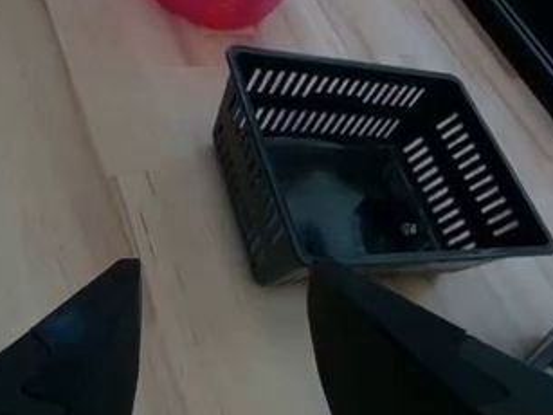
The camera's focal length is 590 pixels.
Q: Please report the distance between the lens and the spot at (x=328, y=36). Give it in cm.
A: I'd estimate 41.5 cm.
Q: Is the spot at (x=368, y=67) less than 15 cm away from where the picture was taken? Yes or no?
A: No.
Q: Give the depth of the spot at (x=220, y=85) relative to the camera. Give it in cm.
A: The camera is 33.5 cm from the spot at (x=220, y=85).
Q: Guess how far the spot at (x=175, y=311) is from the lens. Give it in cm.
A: Around 24.9 cm.
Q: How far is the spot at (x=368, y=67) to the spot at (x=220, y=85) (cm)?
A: roughly 8.1 cm
